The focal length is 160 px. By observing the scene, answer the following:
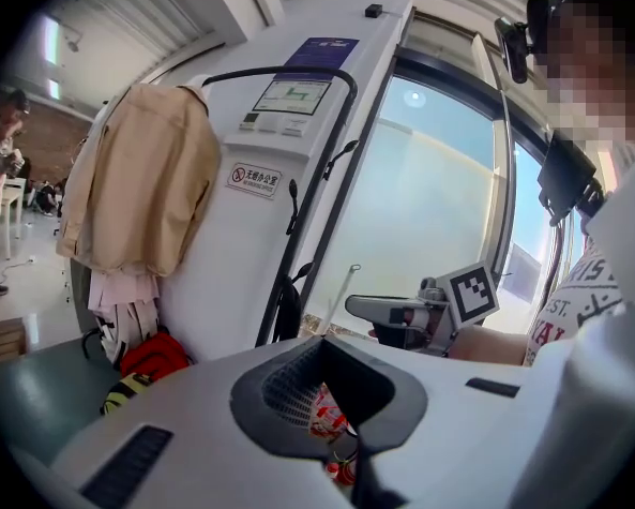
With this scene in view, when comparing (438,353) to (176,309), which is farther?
(176,309)

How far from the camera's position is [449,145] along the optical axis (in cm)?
80.0

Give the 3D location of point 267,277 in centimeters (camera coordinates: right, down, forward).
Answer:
(-18.5, 8.2, 57.6)

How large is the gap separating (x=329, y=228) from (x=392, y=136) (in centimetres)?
77.3

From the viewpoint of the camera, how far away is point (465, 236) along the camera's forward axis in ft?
2.604

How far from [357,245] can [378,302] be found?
733mm

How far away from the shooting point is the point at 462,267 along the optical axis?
2.613 ft

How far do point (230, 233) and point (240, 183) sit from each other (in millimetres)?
218

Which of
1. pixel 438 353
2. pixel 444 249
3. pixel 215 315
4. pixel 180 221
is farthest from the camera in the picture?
pixel 444 249

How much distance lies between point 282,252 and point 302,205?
287 millimetres

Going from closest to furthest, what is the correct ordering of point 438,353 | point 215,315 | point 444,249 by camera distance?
point 438,353 → point 215,315 → point 444,249

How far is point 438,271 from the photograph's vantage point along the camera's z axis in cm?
82.7

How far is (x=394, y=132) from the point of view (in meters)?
0.862

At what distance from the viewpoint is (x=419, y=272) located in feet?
2.784

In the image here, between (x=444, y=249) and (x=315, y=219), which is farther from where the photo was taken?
(x=444, y=249)

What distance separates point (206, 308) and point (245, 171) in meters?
0.646

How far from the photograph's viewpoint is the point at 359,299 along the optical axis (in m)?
0.211

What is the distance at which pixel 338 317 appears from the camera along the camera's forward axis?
3.084 feet

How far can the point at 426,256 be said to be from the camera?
0.841 metres

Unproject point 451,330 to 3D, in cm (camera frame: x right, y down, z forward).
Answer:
(15.6, 8.9, 14.5)

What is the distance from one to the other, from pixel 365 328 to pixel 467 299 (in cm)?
88.5

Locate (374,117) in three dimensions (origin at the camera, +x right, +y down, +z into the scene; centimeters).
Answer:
(33.2, -82.1, 76.3)
